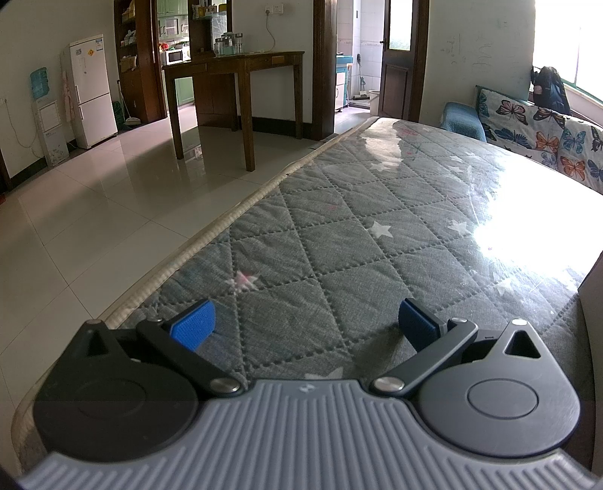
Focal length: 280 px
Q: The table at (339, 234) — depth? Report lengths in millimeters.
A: 216 mm
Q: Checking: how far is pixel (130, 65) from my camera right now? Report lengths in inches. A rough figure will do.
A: 112 in
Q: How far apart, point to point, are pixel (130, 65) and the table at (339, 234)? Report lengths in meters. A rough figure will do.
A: 4.42 m
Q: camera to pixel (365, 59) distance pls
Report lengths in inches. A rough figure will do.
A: 119 in
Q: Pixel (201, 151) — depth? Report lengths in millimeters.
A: 2373 mm
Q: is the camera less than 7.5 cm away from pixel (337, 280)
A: No
